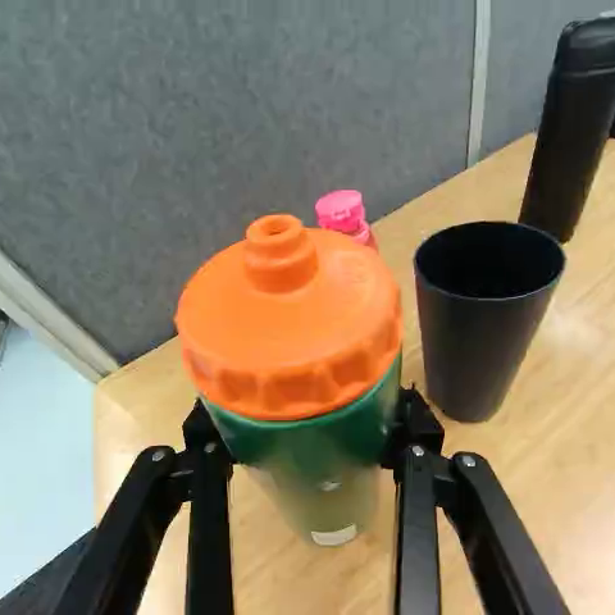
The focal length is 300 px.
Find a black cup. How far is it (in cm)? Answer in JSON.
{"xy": [486, 320], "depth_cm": 18.6}
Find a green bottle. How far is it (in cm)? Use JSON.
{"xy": [319, 441], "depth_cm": 8.5}
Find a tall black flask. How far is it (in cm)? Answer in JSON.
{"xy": [569, 141], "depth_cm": 34.6}
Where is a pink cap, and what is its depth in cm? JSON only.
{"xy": [341, 210], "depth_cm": 29.9}
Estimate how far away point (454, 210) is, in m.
0.57
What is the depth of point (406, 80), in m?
0.52
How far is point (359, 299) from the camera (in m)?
0.08
